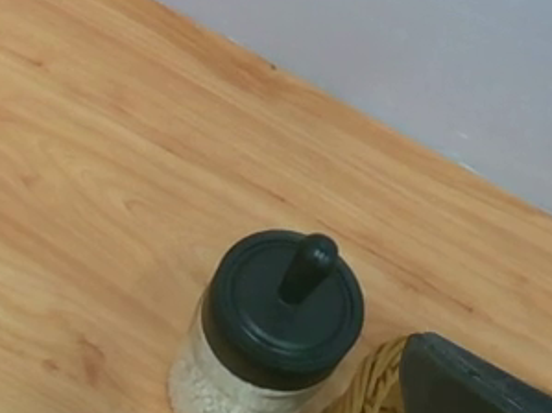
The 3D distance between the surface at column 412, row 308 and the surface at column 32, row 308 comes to twenty-one centimetres.
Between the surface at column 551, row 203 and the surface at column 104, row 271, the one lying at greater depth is the surface at column 551, row 203.
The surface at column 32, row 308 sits forty centimetres from the camera.
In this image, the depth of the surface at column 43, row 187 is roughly forty-four centimetres.
